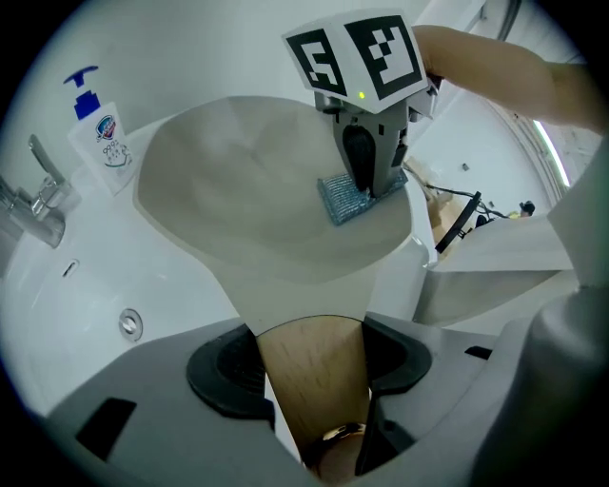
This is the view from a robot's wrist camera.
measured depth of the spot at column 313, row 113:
0.210 m
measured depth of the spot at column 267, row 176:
0.217 m
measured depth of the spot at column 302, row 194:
0.226 m
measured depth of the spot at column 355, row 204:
0.192 m
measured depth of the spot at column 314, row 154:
0.242 m
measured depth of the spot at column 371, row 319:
0.085 m
